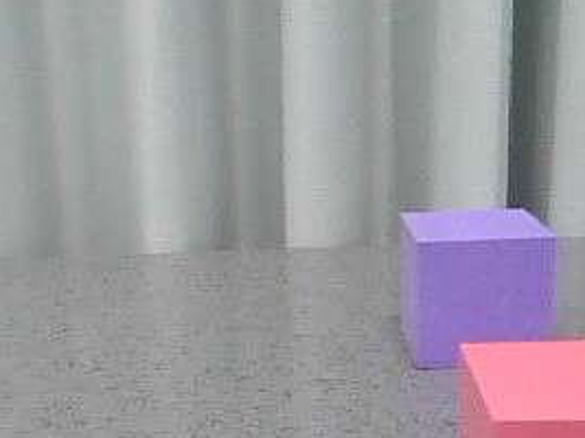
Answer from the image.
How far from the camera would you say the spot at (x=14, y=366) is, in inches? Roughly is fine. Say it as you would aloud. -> twenty inches
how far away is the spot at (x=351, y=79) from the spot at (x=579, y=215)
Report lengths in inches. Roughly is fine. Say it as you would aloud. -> seven inches
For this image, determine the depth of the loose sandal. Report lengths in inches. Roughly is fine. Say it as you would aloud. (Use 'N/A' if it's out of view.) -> N/A
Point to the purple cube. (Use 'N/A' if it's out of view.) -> (x=478, y=285)
